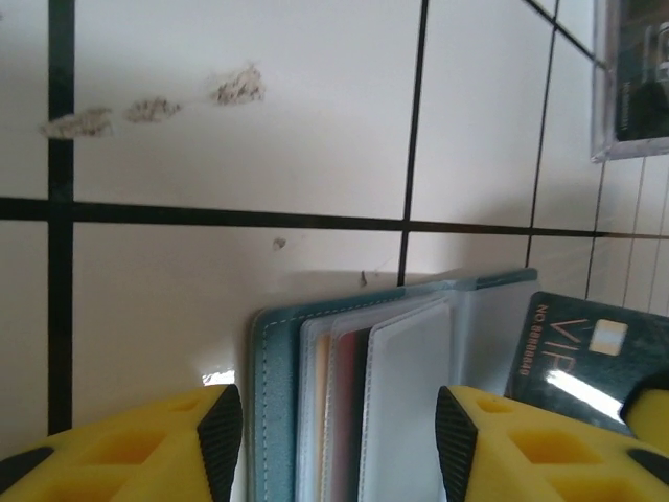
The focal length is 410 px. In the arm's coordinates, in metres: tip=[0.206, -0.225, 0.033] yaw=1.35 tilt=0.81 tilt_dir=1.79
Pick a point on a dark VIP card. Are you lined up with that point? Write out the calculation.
Dark VIP card: pixel (583, 352)
Spot straight below the gripper: (284, 375)
Gap right in the image ≈ 0.098 m
Gap up in the image ≈ -0.009 m (measured parallel to the ground, though from here the point appears above the landing spot)
Image right, in the arm's axes = (cos(yaw), sin(yaw)) = (cos(1.35), sin(1.35)) = (0.219, 0.976)
Image up, in the arm's axes = (-sin(yaw), cos(yaw)) = (-0.976, 0.219)
Move = gap right · image right + gap up · image up = 0.098 · (0.219, 0.976) + (-0.009) · (-0.976, 0.219) = (0.030, 0.094) m
New position = tip + move = (0.206, -0.225) + (0.030, 0.094) = (0.236, -0.131) m
Distance to move = √(0.030² + 0.094²) = 0.099 m
Lined up (within 0.02 m)? 0.099 ≥ 0.02, so no
